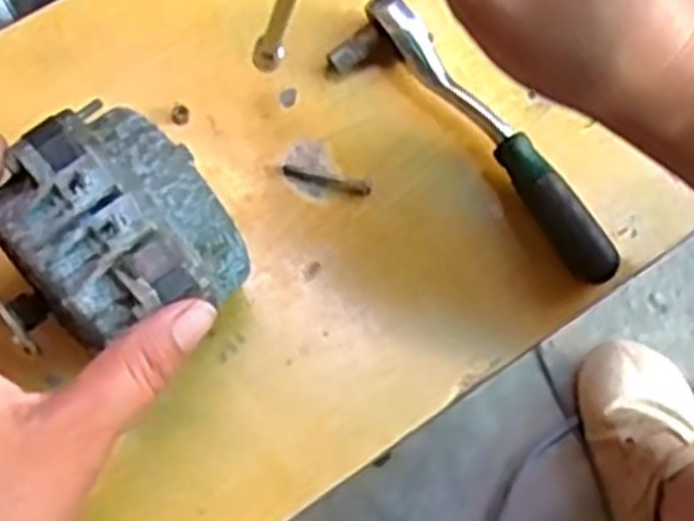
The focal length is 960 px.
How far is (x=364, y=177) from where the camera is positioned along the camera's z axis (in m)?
0.405

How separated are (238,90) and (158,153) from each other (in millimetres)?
100

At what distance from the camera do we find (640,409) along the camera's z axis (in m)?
0.779

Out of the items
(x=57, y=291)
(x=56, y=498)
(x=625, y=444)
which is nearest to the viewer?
(x=56, y=498)

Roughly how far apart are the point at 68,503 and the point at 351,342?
0.149 metres

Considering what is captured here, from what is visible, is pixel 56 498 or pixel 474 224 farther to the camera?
pixel 474 224

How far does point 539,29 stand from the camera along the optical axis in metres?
0.245

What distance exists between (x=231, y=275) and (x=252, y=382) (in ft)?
0.207

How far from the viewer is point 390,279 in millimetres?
398

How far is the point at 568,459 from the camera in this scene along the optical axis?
81.9 centimetres

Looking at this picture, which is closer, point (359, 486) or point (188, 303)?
point (188, 303)

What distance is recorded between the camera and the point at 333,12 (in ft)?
1.374

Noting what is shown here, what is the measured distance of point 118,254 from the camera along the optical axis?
29.9cm

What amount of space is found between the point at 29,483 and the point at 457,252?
202 mm

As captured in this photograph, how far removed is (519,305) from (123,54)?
200 mm

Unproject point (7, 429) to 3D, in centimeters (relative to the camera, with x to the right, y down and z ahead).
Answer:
(-9.6, 4.8, 27.2)

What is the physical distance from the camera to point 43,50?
1.333ft

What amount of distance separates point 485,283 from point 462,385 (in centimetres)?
4.3

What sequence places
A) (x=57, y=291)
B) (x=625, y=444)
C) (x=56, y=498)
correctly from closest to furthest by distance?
(x=56, y=498) < (x=57, y=291) < (x=625, y=444)

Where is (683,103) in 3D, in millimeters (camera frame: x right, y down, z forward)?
(91, -43, 260)

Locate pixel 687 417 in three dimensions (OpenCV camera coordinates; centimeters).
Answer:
(28.1, 12.9, 79.3)

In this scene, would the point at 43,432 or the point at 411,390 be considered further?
the point at 411,390

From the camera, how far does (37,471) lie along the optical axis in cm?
26.8
